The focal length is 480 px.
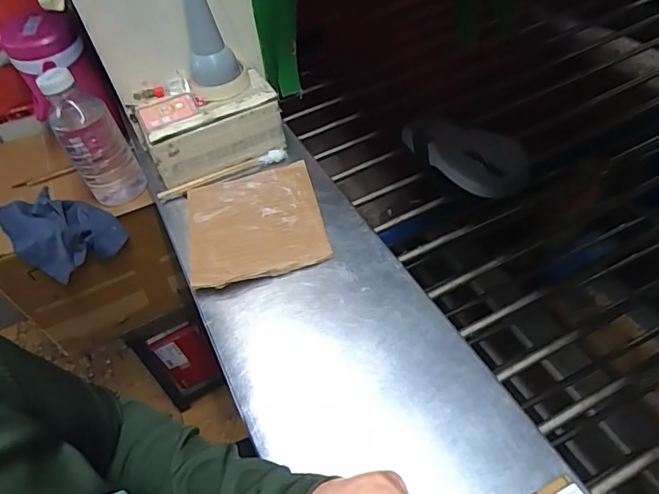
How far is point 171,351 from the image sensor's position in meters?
1.156

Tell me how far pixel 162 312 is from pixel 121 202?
0.944 ft

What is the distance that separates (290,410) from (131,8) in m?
0.557

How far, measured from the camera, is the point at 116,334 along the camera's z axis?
997 millimetres

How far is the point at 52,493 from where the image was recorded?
0.227 meters

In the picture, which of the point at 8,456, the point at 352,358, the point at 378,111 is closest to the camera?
the point at 8,456

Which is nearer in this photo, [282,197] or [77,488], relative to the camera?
[77,488]

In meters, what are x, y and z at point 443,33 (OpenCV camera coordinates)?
(0.246, -0.465, 1.060)

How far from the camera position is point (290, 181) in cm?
68.4

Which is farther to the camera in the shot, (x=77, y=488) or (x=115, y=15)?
(x=115, y=15)

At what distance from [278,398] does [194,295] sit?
0.532ft

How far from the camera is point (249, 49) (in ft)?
2.411

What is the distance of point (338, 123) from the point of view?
876mm

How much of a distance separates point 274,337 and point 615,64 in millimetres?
805

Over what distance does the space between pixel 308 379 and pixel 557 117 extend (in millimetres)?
628

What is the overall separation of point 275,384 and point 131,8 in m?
0.527

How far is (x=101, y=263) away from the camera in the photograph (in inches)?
33.93

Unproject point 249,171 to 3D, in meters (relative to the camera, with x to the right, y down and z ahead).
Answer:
(-0.120, -0.114, 0.722)

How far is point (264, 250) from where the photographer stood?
0.596 metres

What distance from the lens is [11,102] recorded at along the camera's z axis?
909mm

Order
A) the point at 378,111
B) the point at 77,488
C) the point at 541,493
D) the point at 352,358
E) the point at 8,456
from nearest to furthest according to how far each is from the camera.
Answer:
the point at 8,456
the point at 77,488
the point at 541,493
the point at 352,358
the point at 378,111

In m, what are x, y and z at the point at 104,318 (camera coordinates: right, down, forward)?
(-0.449, 0.143, 0.945)

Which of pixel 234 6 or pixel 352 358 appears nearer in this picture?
pixel 352 358
